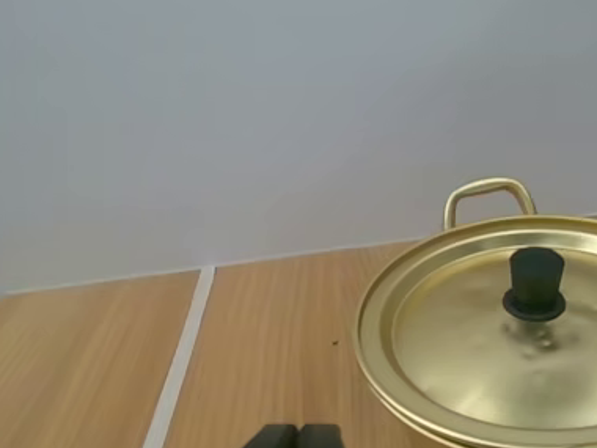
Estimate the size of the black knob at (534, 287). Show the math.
Actual span ≈ 3.2 cm
Edges: (534, 247), (534, 321)
Span in pixels = 321 − 247 = 74 px
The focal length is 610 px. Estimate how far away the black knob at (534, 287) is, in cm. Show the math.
Distance = focal length × actual span ÷ span in pixels = 610 × 3.2 ÷ 74 = 26.4 cm
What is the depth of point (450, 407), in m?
0.246
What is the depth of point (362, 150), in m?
0.447
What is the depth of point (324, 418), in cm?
34.6
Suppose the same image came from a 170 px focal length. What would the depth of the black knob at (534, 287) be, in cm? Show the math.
Distance = focal length × actual span ÷ span in pixels = 170 × 3.2 ÷ 74 = 7.4 cm
